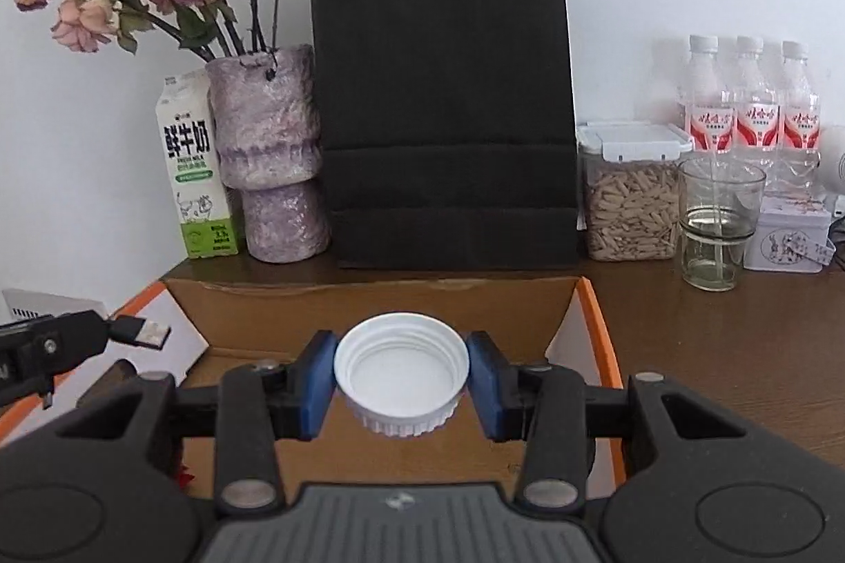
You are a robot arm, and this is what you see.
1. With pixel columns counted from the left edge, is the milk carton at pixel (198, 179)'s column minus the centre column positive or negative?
negative
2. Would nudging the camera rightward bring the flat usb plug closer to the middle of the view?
no
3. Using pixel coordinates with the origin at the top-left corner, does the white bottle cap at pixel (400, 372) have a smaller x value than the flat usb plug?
no
